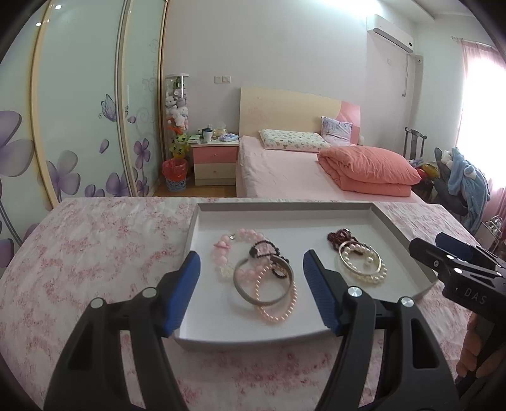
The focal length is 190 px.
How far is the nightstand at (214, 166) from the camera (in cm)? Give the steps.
Real span ≈ 46.1 cm
Endpoints: (214, 140), (215, 185)
Apparent span = sqrt((215 - 214)^2 + (185 - 140)^2) = 45 px
Distance from the camera = focal length * real span / apparent span = 190 * 46.1 / 45 = 194.6 cm
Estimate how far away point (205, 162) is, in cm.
187.1
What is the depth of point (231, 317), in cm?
17.5
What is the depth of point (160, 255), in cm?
23.9
